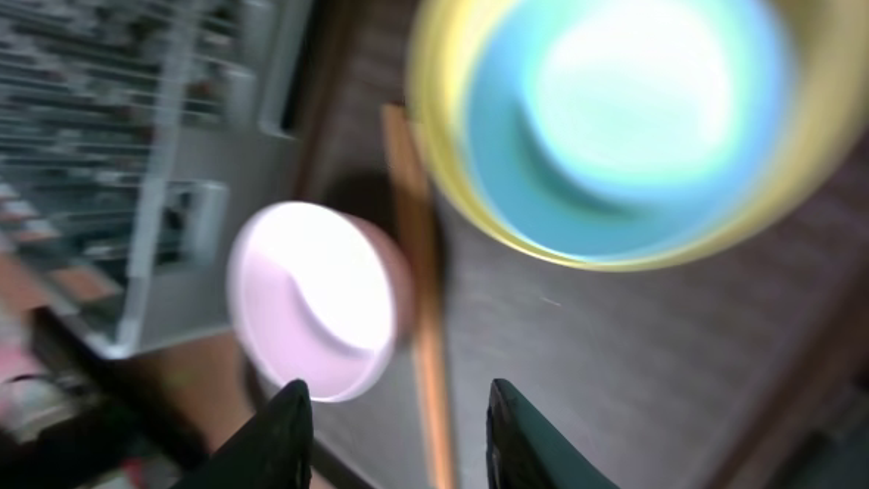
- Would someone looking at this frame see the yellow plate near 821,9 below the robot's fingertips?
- No.
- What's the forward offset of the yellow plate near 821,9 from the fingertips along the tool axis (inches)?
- 5.3 inches.
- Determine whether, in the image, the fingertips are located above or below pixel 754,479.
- Above.
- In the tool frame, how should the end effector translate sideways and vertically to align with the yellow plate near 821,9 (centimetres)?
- Right: 16.4 centimetres; up: 7.8 centimetres.
